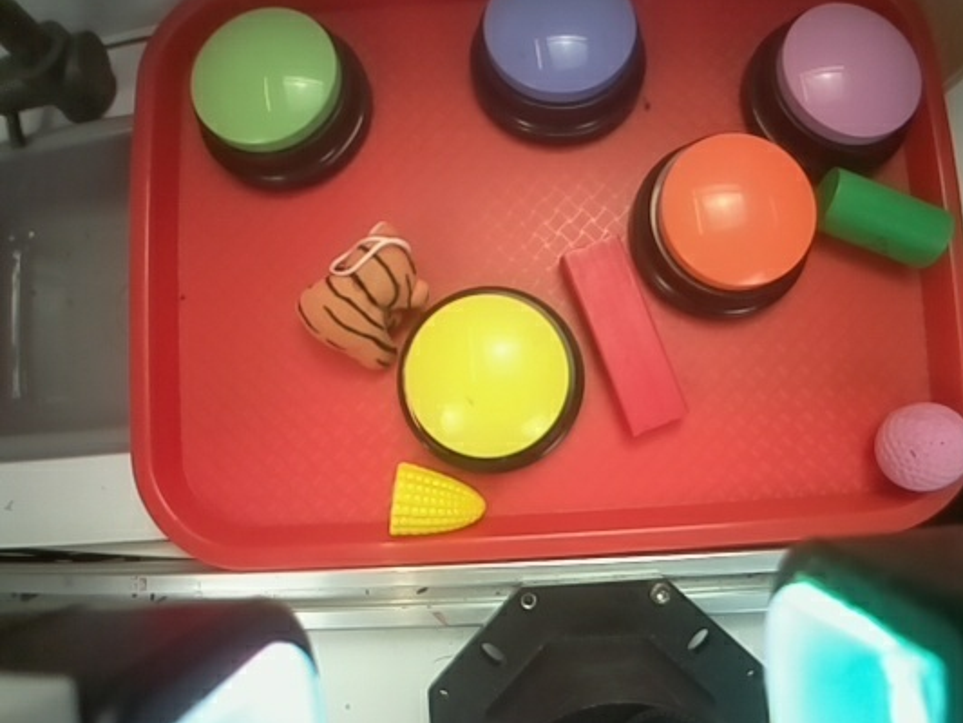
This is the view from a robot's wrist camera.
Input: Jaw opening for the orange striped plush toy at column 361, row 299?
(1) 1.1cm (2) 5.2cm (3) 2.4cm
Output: 2
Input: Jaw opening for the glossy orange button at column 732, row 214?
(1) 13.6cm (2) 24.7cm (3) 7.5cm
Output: 3
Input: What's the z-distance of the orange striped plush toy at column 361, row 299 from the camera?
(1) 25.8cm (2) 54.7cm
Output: 1
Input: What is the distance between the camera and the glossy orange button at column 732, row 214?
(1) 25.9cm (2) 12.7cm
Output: 1
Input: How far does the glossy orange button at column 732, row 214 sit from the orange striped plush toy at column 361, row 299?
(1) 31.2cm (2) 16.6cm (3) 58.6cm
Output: 2
